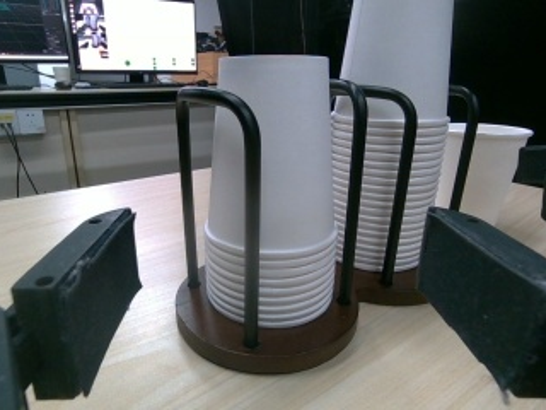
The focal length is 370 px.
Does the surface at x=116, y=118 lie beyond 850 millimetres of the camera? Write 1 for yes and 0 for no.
1
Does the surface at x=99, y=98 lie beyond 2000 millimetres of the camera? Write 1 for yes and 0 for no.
0
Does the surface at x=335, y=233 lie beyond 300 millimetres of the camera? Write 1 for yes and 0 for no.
0
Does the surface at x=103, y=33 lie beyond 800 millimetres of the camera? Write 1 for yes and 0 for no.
1
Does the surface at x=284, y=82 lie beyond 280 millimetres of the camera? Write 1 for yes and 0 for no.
0
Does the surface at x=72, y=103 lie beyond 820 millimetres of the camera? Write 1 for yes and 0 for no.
1
